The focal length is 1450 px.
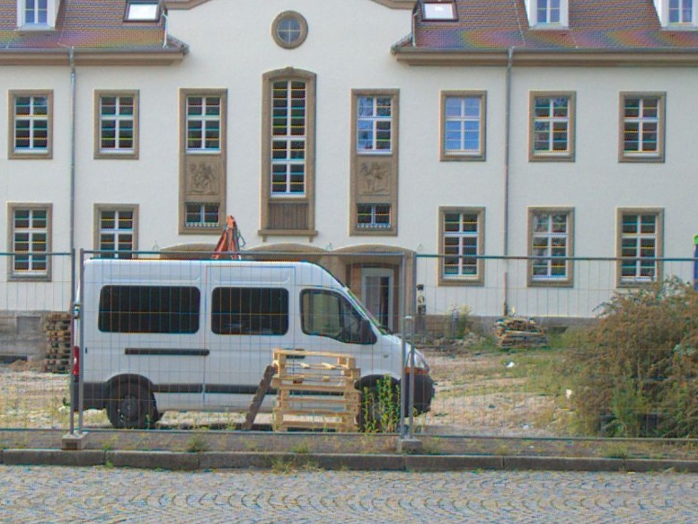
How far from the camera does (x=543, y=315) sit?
49624 millimetres

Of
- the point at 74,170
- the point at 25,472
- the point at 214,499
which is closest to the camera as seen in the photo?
the point at 214,499

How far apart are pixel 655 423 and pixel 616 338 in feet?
5.93

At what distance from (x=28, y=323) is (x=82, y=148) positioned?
5.97 meters

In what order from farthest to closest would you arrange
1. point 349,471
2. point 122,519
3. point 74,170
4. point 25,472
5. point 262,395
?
point 74,170 > point 262,395 > point 349,471 > point 25,472 > point 122,519

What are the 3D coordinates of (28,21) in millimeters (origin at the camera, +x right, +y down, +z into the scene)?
(-11191, -8034, 50232)

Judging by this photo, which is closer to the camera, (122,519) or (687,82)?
(122,519)

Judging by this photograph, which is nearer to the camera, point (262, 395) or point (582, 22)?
point (262, 395)

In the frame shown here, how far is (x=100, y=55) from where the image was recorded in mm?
48677

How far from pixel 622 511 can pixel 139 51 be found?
1560 inches

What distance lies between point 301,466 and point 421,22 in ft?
123

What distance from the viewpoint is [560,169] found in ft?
163

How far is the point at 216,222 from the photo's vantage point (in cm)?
4933

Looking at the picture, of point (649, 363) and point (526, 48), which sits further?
point (526, 48)

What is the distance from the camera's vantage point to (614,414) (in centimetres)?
1813

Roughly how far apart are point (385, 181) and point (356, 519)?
1546 inches

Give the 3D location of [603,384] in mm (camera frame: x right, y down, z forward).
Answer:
(3156, 1457, 18413)

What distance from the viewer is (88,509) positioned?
10655 millimetres

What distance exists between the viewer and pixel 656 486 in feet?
43.4

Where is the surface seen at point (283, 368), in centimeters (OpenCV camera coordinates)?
(-93, 144, 2075)

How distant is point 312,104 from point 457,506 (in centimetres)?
3887

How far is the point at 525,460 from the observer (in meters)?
15.0

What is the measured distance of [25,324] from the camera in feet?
161
